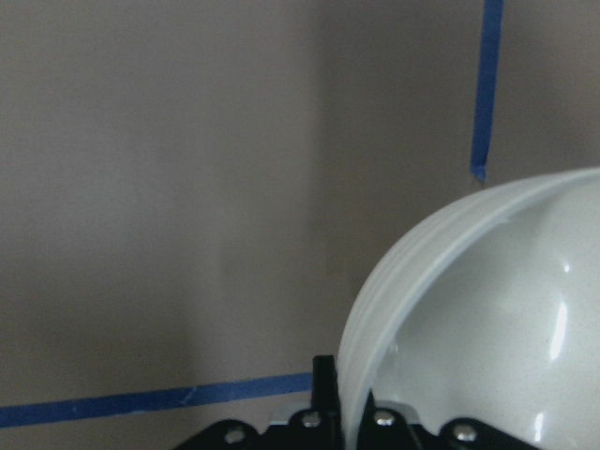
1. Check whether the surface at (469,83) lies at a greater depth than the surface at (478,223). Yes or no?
Yes.
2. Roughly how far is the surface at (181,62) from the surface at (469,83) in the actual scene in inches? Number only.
5.1
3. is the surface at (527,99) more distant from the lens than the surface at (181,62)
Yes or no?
Yes.
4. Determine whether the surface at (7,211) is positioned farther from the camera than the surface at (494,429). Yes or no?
Yes.
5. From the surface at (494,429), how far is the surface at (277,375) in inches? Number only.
4.7
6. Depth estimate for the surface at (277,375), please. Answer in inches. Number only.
8.2
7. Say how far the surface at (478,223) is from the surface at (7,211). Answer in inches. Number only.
6.9
